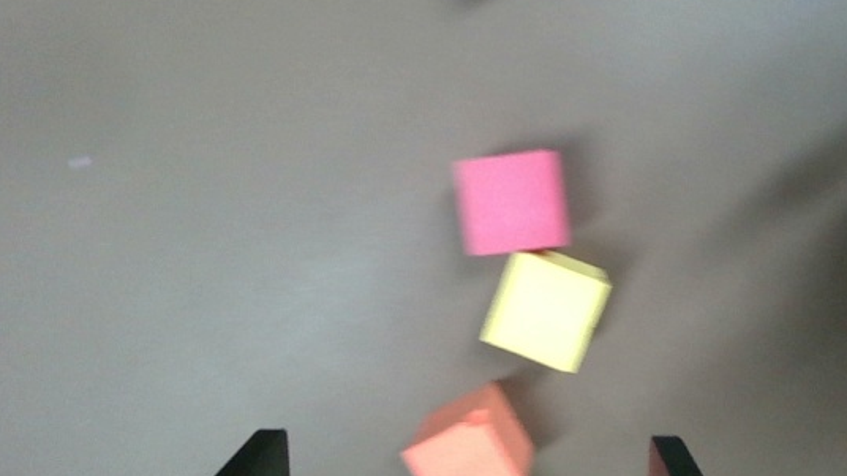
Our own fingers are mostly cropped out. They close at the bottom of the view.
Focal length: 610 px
(1) According to the camera on the gripper, do we move up or down to point at the pink block at 512,206? Return JSON.
Solution: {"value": "up"}
(2) Give me the side offset to the orange block at 466,457, measured from the fingertips. In centimeters, please. A rough figure will do. Return JSON. Positive means right.
Solution: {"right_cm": -2}
(3) Determine how far the end effector tips are from the yellow block at 552,296. In centimeters, please. A rough figure will do. Return JSON.
Solution: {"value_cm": 23}
(4) Is the pink block at 512,206 located at the right of the gripper, in this picture? Return JSON.
Solution: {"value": true}
(5) What depth does the camera see the orange block at 466,457 at in centimeters? A rough figure will do. Return JSON.
Solution: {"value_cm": 40}
(6) Estimate how much forward motion is left before the fingertips draw even with the pink block at 512,206. In centimeters, please. A rough figure will do. Return JSON.
Solution: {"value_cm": 23}
